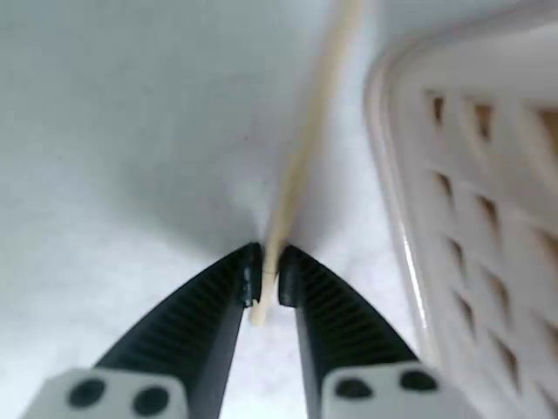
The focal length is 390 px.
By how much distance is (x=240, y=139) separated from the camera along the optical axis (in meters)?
0.112

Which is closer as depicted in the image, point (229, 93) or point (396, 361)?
point (396, 361)

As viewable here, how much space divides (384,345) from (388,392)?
14 millimetres

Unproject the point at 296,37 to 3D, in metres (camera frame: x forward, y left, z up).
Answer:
(0.105, -0.003, 0.045)

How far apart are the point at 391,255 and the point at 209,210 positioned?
64 mm

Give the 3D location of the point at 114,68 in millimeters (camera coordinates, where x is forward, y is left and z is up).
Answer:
(103, 45, 37)

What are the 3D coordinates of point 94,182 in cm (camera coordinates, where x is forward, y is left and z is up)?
(11.3, 5.5, 0.8)

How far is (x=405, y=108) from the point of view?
11.2 centimetres

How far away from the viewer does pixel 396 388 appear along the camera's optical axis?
0.247 ft

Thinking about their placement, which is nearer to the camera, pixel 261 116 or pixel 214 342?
pixel 214 342

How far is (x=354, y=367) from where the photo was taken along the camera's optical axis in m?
0.082

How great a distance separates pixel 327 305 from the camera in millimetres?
102

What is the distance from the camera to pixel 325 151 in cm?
11.8

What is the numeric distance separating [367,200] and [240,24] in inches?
2.52

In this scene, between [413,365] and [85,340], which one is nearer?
[413,365]

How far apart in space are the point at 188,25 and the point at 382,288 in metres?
0.104

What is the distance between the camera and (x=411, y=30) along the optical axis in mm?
107

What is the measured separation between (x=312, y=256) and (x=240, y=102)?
0.057m

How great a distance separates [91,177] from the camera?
11.3 centimetres

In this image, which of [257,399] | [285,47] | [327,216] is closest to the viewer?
[285,47]

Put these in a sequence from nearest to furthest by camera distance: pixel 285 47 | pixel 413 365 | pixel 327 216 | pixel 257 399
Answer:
pixel 413 365 → pixel 285 47 → pixel 327 216 → pixel 257 399

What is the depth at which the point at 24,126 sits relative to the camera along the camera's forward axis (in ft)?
0.348

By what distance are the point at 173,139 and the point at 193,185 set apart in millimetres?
14
